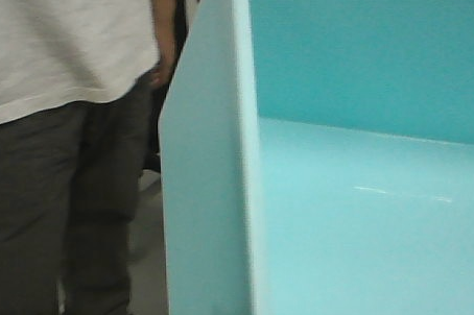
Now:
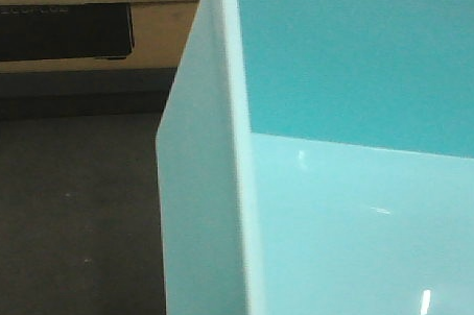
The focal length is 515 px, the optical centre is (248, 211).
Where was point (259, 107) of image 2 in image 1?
[267, 114]
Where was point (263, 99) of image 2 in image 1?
[271, 106]
